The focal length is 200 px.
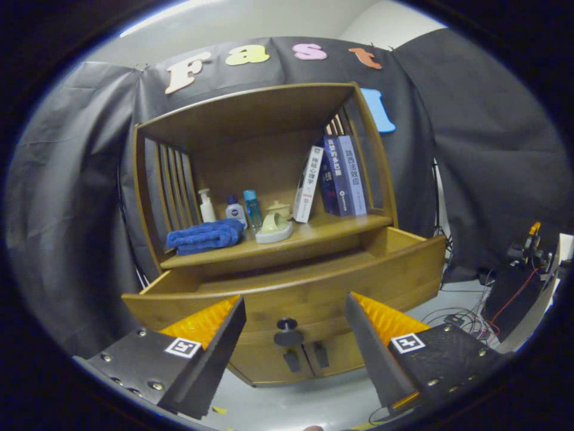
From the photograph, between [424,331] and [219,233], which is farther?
[219,233]

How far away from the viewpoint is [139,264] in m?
0.625

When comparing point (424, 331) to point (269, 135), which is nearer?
point (424, 331)

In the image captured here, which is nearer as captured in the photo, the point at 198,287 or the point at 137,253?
the point at 198,287

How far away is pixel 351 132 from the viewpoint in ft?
1.626

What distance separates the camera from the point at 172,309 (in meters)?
0.206

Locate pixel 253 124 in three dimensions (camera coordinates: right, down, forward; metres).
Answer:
(-0.109, -0.335, 0.560)

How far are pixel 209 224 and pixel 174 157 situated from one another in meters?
0.308

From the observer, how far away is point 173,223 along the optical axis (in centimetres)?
48.4

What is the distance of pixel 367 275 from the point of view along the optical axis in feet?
0.715

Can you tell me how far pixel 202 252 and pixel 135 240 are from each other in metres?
0.479

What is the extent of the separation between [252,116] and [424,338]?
0.614 meters

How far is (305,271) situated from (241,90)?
3.052 ft

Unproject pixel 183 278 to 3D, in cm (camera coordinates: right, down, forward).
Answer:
(-24.5, 16.4, 39.2)

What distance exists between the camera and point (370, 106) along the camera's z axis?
79.5cm

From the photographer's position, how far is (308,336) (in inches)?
8.47

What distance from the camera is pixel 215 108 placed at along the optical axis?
38.9cm

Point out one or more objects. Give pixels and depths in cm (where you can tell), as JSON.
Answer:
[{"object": "slim clear blue bottle", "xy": [252, 209]}, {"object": "wooden cabinet", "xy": [267, 179], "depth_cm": 72.7}, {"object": "white pump bottle", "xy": [205, 206], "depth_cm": 63.0}, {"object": "table", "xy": [321, 230]}, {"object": "folded blue towel", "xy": [205, 234], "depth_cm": 41.6}]
